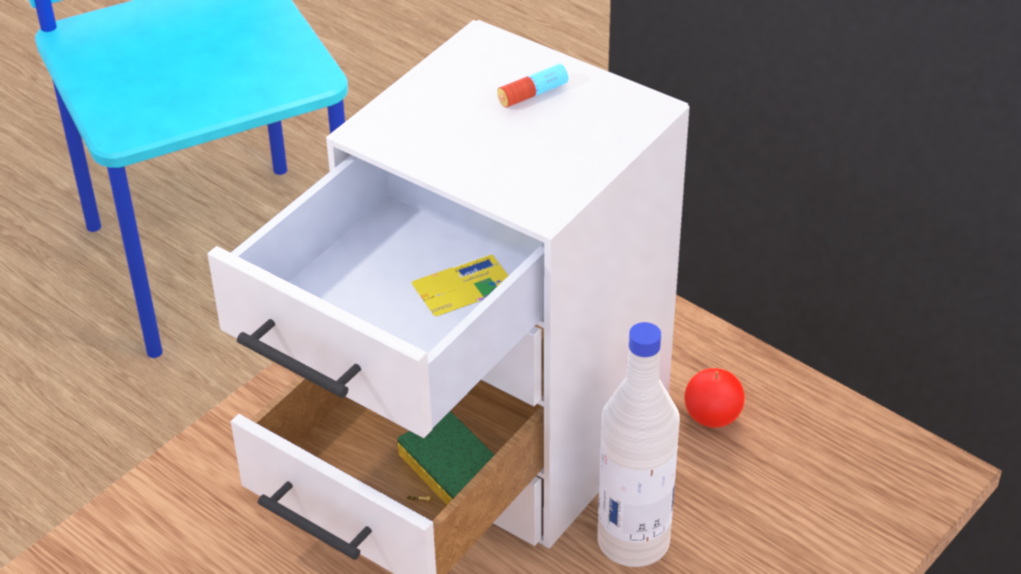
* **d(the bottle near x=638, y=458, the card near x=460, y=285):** 0.25 meters
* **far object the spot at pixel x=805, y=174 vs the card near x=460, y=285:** The spot at pixel x=805, y=174
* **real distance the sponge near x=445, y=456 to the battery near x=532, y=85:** 0.38 meters
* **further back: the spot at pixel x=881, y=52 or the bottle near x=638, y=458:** The spot at pixel x=881, y=52
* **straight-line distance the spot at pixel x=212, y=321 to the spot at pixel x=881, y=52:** 1.54 meters
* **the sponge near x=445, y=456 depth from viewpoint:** 1.76 meters
